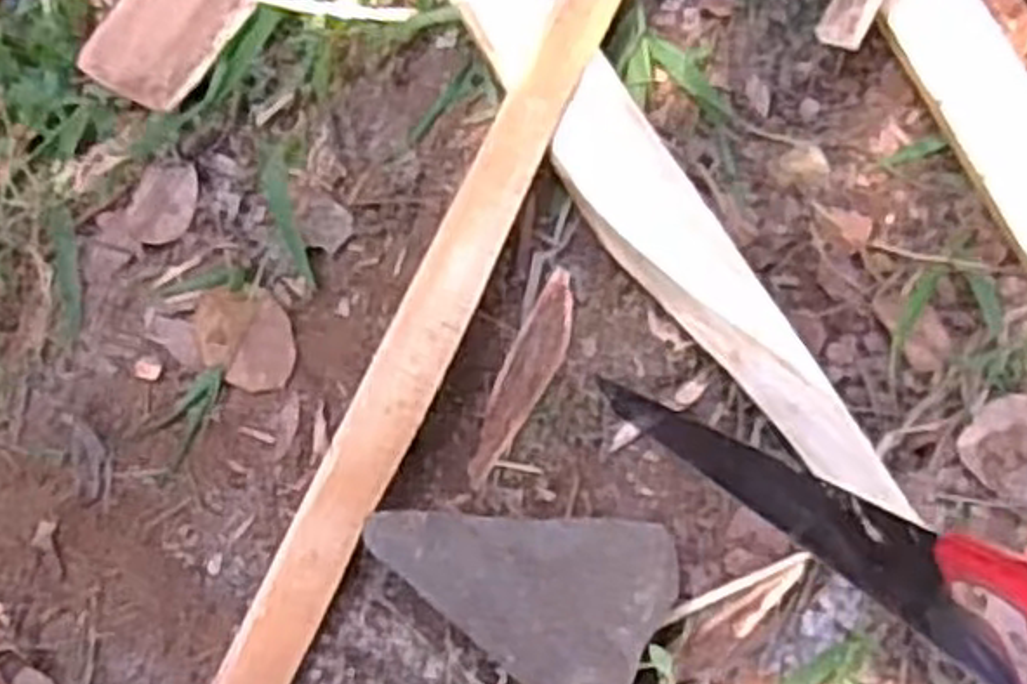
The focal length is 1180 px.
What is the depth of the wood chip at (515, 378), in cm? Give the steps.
Endpoints: (570, 275), (470, 484)
Real size ≈ 15.1 cm
Size in pixels = sqrt((570 - 470)^2 + (484 - 275)^2) = 232 px
Distance from the camera = focal length * real size / size in pixels = 1180 * 15.1 / 232 = 76.8 cm
